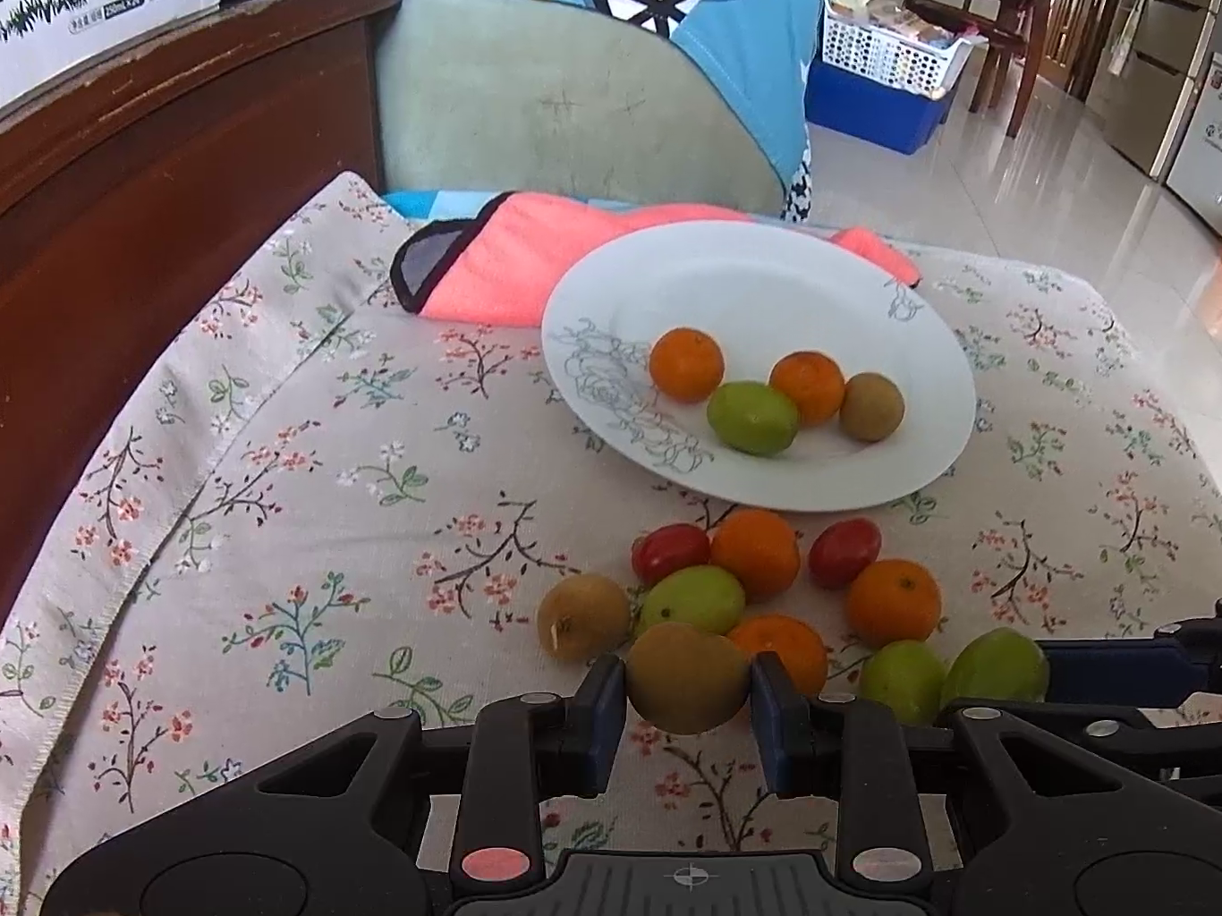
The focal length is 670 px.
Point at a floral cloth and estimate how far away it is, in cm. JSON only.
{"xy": [332, 510], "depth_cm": 23.0}
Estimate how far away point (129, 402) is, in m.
0.213
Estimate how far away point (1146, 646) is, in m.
0.141
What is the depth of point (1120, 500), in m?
0.287
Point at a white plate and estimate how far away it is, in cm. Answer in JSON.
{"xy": [769, 292], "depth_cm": 33.9}
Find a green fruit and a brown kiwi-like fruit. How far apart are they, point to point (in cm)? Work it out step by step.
Green fruit: at (749, 418), depth ≈ 25.1 cm
Brown kiwi-like fruit: at (585, 615), depth ≈ 19.3 cm
Difference in the image plane ≈ 8.4 cm
Depth difference = 25.1 - 19.3 = 5.8 cm
Straight-line distance = √(difference in the image plane² + depth difference²) = √(8.4² + 5.8²) = 10.2 cm
